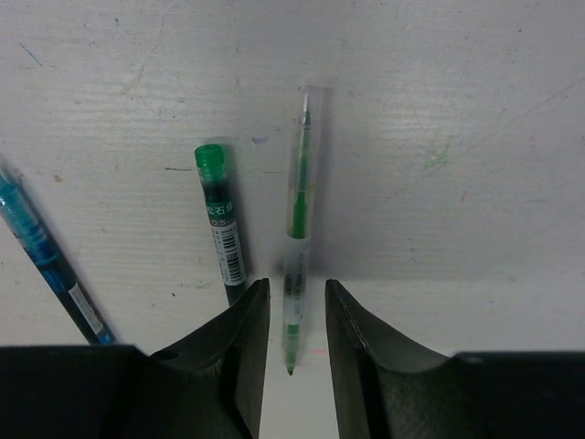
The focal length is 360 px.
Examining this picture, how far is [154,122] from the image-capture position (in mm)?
121

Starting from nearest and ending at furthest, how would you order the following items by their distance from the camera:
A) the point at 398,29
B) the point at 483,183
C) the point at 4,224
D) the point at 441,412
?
the point at 441,412 < the point at 398,29 < the point at 483,183 < the point at 4,224

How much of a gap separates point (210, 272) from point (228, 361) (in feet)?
0.306

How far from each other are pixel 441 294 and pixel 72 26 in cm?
16.7

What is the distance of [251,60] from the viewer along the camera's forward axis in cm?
10.8

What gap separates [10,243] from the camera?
15.5cm

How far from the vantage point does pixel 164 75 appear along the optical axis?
11.2 centimetres

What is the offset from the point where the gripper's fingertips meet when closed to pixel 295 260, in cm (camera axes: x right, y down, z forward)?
(0.0, -0.4, -0.3)

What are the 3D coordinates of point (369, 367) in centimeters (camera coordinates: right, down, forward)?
(1.2, 2.5, 6.4)

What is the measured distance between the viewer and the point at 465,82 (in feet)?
0.356

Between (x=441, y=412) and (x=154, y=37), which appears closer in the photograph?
(x=441, y=412)

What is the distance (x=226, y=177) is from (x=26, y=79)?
0.070 metres

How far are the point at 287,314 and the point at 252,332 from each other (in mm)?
75

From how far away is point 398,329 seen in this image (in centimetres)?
17.2

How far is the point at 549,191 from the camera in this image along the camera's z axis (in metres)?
0.127

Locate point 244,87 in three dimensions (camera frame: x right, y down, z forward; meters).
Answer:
(-0.017, -0.043, 0.113)

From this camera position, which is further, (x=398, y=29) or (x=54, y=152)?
(x=54, y=152)

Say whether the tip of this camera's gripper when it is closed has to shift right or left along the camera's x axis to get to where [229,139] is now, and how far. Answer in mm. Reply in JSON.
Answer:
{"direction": "left", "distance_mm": 22}

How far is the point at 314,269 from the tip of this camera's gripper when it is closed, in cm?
0.9

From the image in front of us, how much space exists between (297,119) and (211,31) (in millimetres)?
36

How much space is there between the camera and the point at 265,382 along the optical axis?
0.204 meters

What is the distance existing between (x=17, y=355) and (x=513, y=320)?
184mm

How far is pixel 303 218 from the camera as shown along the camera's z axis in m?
0.136

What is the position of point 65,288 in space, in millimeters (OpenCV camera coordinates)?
(-104, 28, 158)

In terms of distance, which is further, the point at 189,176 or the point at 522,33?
the point at 189,176

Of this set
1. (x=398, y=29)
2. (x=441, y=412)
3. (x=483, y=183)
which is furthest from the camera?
(x=483, y=183)

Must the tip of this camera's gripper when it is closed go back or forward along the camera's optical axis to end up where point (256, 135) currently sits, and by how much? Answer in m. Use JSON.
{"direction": "back", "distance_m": 0.028}
